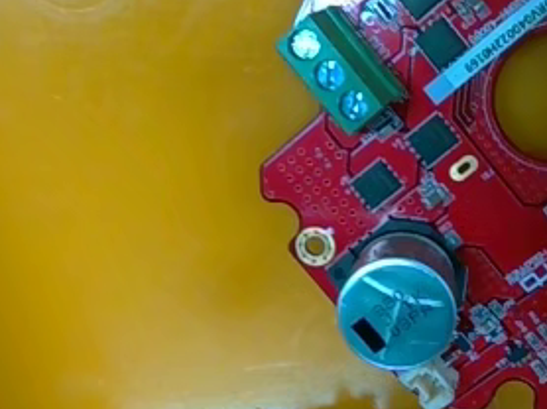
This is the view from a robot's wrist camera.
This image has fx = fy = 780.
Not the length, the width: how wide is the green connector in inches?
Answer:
0.6 inches
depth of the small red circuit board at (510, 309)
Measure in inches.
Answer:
4.6 inches
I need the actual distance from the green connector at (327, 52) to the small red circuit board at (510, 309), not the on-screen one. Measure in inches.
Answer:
1.9 inches
